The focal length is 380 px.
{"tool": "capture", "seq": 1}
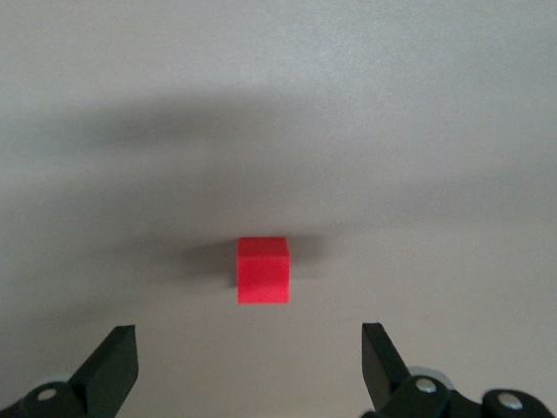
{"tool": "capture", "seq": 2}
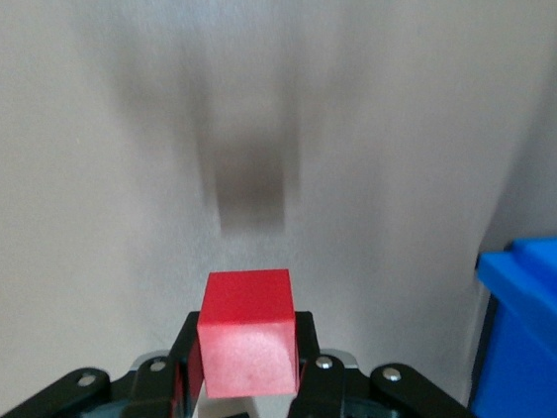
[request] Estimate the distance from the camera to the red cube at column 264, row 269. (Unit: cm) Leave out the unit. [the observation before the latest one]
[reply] 25.4
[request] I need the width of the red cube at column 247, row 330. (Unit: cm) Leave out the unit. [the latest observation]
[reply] 3.5
